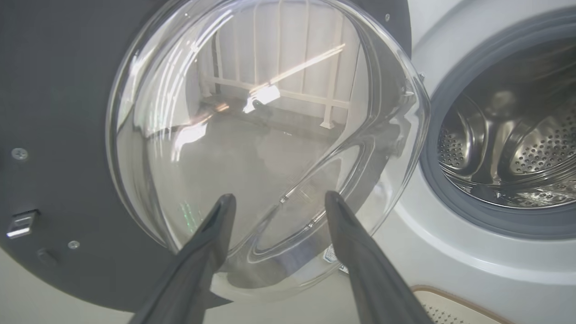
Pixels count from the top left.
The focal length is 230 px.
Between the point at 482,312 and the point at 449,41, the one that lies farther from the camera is the point at 482,312.
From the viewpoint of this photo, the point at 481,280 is forty-two centimetres away.
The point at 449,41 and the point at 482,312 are forty-nine centimetres apart.
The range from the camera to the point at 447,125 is thirty-seven centimetres.
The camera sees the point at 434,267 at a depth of forty-six centimetres.
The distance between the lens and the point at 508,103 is thirty-three centimetres.
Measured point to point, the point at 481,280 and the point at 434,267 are eight centimetres apart.
